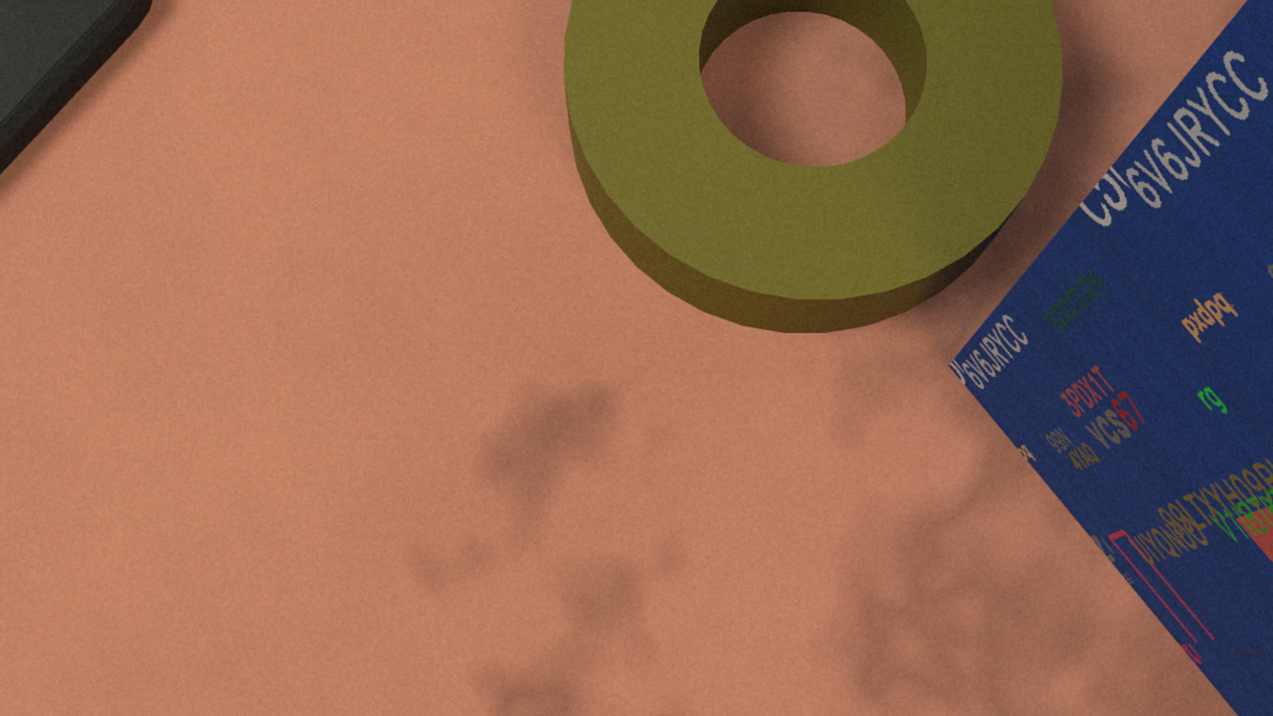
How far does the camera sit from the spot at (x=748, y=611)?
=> 23.4 cm
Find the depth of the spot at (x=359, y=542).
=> 23.7 cm
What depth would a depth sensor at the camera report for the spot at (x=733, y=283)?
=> 22.6 cm
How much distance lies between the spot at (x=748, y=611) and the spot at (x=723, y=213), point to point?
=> 5.6 cm
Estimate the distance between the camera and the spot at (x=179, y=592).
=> 23.5 cm
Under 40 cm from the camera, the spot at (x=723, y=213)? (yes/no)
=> yes
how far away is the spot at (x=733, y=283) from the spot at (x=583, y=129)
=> 3.0 cm
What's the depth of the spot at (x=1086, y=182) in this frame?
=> 24.9 cm
